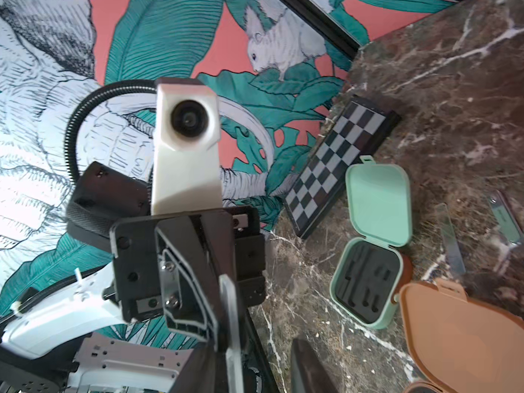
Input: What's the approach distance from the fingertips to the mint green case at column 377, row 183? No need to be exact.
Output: Close to 26 centimeters.
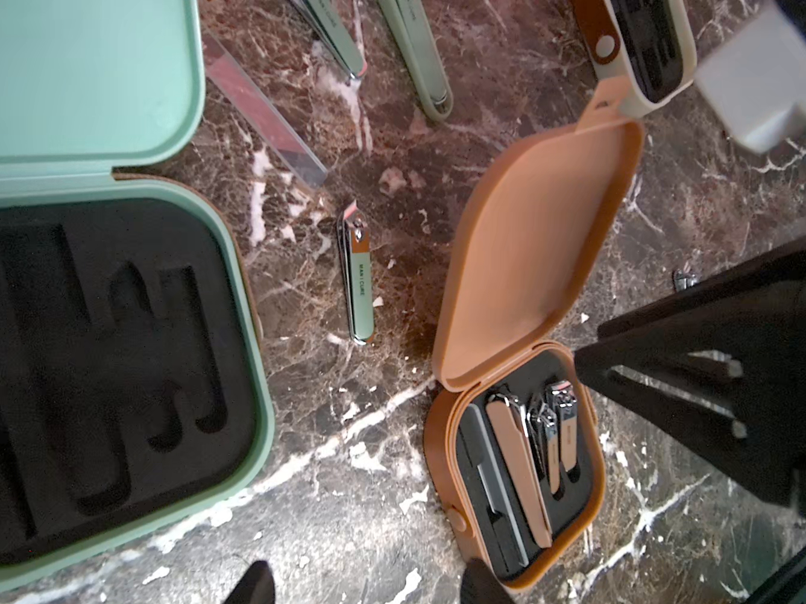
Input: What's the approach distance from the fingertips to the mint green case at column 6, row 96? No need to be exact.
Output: Close to 7 centimeters.
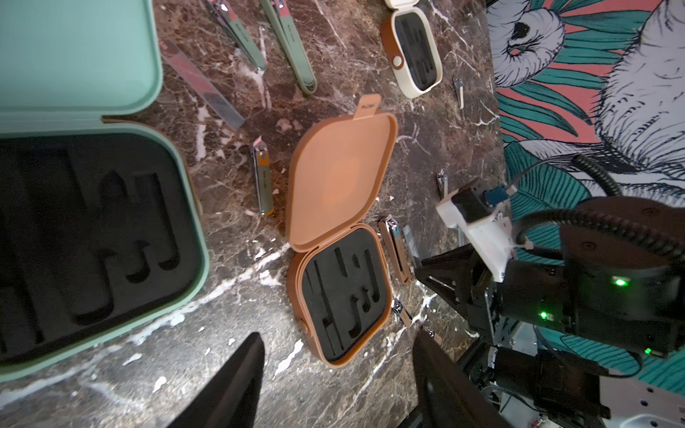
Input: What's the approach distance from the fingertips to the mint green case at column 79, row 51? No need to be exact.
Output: Close to 8 centimeters.
